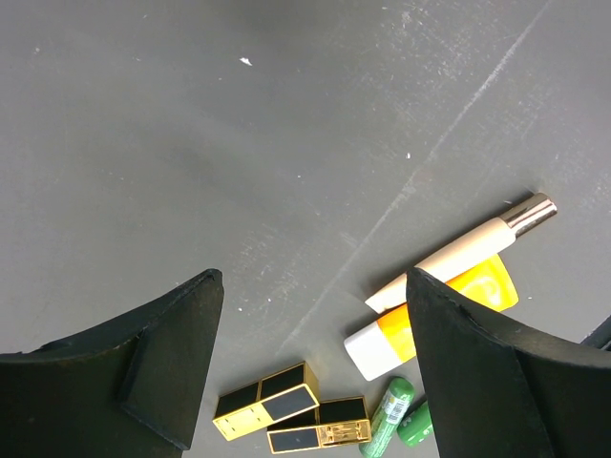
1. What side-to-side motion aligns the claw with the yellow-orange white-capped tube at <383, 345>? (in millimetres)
right: 47
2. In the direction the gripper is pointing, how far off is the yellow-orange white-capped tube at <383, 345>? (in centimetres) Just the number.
1.9
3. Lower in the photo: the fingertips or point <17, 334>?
point <17, 334>
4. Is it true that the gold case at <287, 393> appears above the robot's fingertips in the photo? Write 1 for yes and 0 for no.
0
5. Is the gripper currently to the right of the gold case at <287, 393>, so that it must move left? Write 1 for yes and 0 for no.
1
